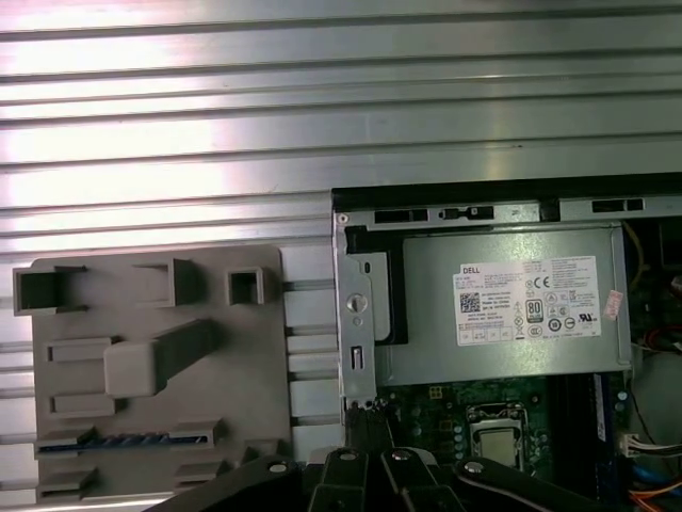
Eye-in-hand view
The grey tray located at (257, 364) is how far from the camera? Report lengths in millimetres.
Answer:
Somewhere near 368 mm.
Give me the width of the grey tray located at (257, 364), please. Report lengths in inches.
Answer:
My estimate is 8.7 in.
